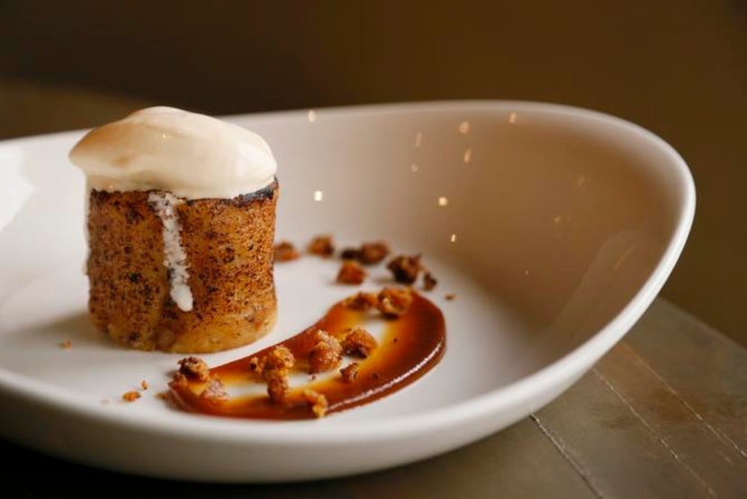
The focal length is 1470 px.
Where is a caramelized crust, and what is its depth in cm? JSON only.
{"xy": [210, 263], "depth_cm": 48.2}
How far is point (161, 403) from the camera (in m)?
0.451
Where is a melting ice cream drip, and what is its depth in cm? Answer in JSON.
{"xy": [173, 248], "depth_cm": 47.7}
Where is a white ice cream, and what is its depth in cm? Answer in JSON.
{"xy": [175, 155], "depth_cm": 46.3}
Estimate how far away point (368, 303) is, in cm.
52.3
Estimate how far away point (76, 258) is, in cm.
55.2
